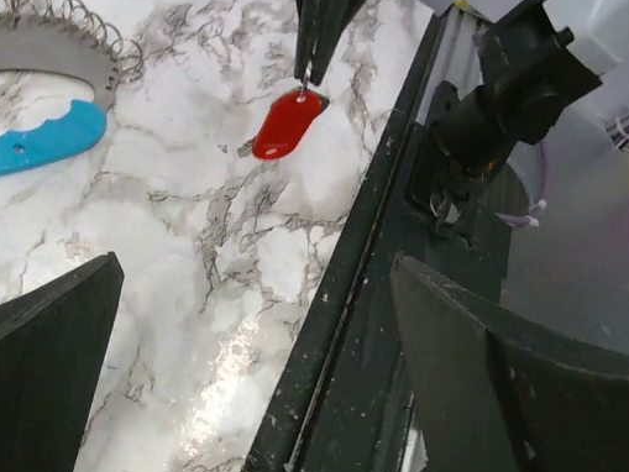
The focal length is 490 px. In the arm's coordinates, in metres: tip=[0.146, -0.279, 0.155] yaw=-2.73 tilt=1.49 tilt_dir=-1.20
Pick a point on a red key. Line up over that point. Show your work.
Red key: pixel (289, 116)
Going straight down, the gripper lands at: (152, 381)
Gap right in the image ≈ 0.017 m
Gap up in the image ≈ 0.080 m
Image right, in the arm's axes = (cos(yaw), sin(yaw)) = (cos(-2.73), sin(-2.73)) = (-0.916, -0.400)
Image up, in the arm's axes = (-sin(yaw), cos(yaw)) = (0.400, -0.916)
Move = gap right × image right + gap up × image up = 0.017 × (-0.916, -0.400) + 0.080 × (0.400, -0.916) = (0.016, -0.080) m
Goal = tip + move = (0.146, -0.279) + (0.016, -0.080) = (0.162, -0.359) m
Distance to move = √(0.016² + (-0.080)²) = 0.082 m
Lined up before moving (within 0.02 m)? 0.082 ≥ 0.02, so no
